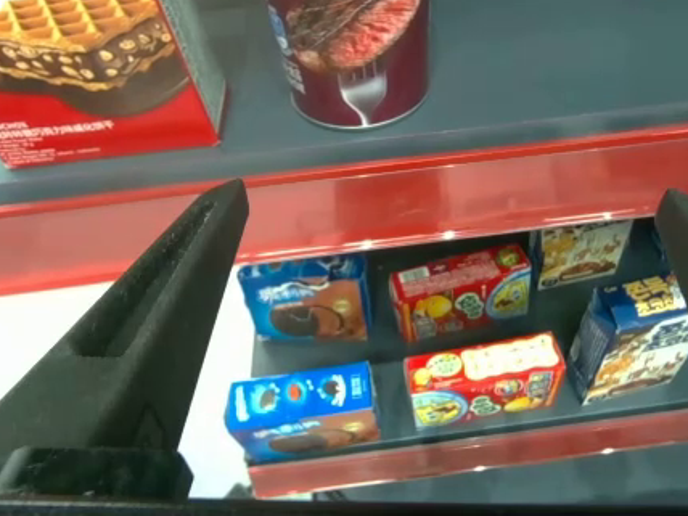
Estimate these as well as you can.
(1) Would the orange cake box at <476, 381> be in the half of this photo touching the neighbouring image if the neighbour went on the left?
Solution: No
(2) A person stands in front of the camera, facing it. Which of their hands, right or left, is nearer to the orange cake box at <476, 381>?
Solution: Left
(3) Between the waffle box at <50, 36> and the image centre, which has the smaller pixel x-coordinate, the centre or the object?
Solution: The object
